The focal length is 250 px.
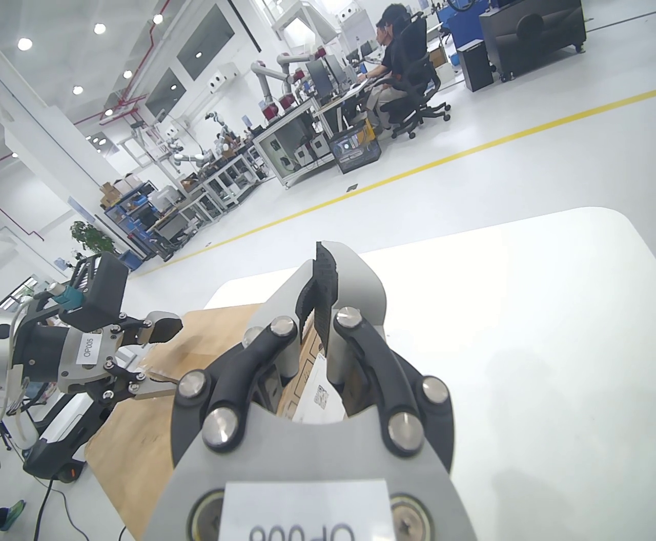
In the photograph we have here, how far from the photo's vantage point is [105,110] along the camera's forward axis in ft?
17.708

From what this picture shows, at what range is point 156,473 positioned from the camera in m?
0.206

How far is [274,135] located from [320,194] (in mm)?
1360

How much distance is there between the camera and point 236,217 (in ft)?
13.802

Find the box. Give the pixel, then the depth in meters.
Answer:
(143, 440), 0.250 meters

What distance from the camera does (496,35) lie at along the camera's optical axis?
219.6 cm

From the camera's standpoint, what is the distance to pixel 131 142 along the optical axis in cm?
566.5

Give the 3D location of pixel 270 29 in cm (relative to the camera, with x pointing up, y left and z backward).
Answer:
(444.0, 90.9, -439.5)

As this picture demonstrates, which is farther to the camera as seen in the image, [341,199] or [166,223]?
[166,223]

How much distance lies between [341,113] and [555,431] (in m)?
3.226

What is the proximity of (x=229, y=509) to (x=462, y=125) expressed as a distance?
2912 millimetres

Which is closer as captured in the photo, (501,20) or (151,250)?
(501,20)

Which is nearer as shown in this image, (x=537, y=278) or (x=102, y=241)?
(x=537, y=278)

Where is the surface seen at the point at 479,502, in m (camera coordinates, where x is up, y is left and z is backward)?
(-0.211, -0.143, -0.195)

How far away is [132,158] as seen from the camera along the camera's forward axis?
18.323 ft

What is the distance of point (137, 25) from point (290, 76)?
12.970 feet

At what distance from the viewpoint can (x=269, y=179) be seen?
4.931 metres

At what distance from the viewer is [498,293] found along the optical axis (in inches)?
12.82
